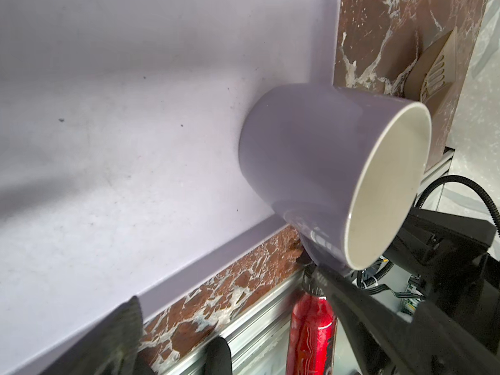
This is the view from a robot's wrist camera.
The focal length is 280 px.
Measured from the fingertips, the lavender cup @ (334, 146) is 7.1cm away.
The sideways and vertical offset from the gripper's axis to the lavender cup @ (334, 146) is 2.8cm right and 3.4cm up.
